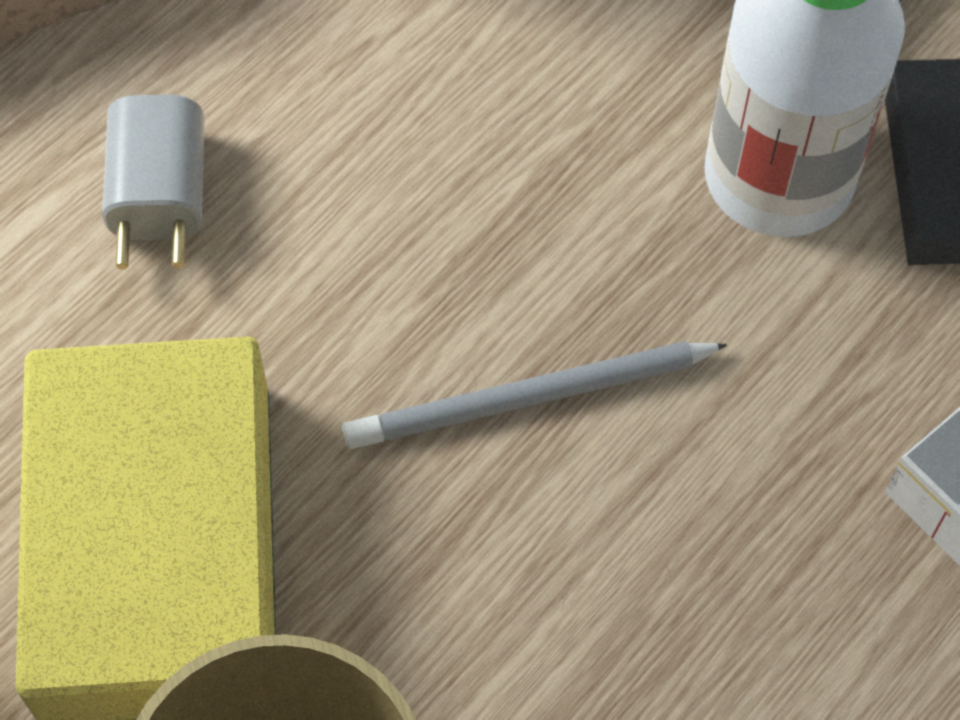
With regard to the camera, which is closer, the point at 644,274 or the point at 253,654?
the point at 253,654

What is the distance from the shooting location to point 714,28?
76.2cm

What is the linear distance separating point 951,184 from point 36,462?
321 millimetres

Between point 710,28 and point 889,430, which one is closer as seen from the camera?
point 889,430

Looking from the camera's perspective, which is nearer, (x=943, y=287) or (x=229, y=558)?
(x=229, y=558)

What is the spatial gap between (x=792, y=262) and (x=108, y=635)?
267 millimetres

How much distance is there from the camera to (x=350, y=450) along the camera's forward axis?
688 millimetres

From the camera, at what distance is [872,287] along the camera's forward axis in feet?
2.347

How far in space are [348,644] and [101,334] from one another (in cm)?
14.0

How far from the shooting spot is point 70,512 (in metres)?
0.636

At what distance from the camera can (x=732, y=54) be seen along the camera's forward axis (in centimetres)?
66.2

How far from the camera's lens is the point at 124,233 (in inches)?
27.81

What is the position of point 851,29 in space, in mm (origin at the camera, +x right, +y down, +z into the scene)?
(113, -100, 631)

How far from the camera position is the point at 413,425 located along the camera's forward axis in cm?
68.4

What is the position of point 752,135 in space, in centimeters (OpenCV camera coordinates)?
(8.9, -7.3, 67.7)

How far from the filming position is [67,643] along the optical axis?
0.618 meters

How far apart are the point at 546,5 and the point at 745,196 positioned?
115 millimetres
